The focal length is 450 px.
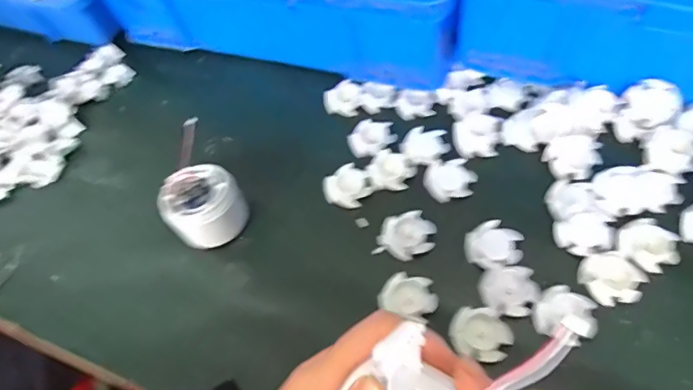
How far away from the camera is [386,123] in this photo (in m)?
0.45

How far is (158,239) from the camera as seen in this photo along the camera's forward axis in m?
0.43

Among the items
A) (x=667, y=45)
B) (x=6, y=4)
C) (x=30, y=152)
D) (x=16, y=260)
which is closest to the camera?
(x=667, y=45)

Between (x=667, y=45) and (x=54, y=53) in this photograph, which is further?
(x=54, y=53)

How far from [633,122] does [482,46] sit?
158 mm

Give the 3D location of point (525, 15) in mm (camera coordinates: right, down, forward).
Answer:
(159, -159, 384)

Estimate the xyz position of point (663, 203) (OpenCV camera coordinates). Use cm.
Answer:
(26.6, 0.7, 36.0)

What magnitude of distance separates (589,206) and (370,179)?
0.627ft

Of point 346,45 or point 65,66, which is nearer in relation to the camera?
point 346,45

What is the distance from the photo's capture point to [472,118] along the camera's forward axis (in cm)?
42.0

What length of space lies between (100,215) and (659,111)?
0.53m

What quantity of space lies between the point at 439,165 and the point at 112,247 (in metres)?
0.31

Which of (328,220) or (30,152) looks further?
(30,152)

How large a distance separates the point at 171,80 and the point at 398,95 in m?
0.27

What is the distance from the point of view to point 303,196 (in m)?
0.44

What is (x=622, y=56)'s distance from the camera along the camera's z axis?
382mm

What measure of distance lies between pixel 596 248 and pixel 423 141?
0.585ft

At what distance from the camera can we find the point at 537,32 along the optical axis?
1.288ft

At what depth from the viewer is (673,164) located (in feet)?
1.21

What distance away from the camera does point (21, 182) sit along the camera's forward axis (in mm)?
490

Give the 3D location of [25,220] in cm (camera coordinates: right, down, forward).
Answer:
(-30.7, 2.4, 46.9)

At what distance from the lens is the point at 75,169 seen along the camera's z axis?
19.33 inches

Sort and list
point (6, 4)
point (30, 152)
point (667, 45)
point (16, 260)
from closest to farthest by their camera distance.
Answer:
point (667, 45), point (16, 260), point (30, 152), point (6, 4)
